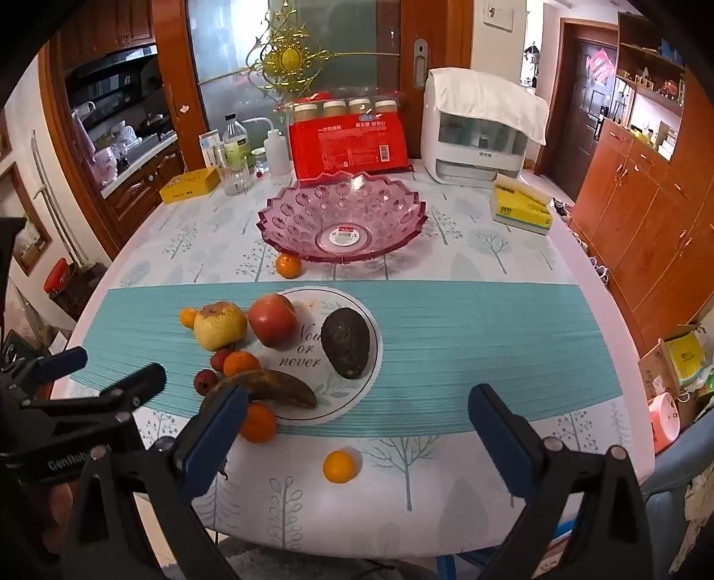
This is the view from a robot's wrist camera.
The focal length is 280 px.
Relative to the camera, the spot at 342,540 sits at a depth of 202mm.
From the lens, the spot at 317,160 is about 567mm away.
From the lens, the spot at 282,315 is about 311mm away.
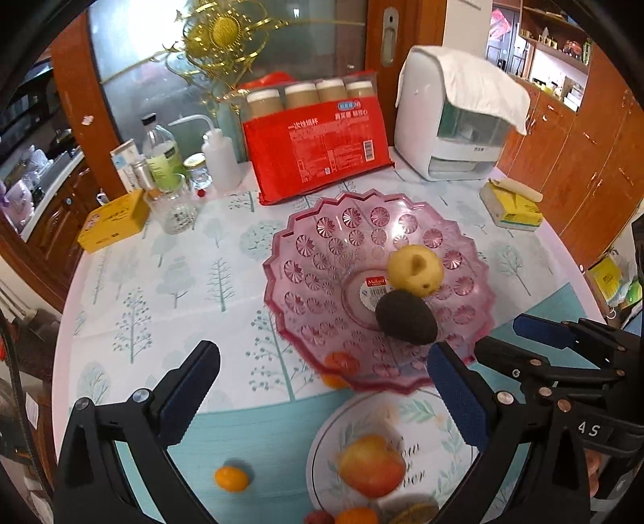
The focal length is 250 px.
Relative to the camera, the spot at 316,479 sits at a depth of 198mm.
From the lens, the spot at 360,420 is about 239mm away.
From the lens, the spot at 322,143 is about 385mm away.
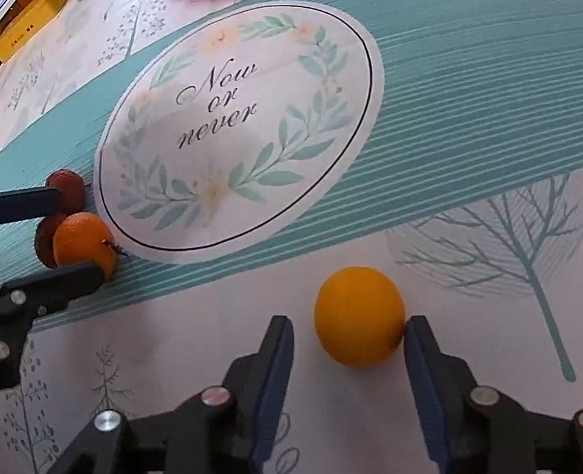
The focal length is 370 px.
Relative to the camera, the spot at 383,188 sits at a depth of 159mm.
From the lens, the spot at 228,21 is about 253mm away.
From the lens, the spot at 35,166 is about 280mm away.
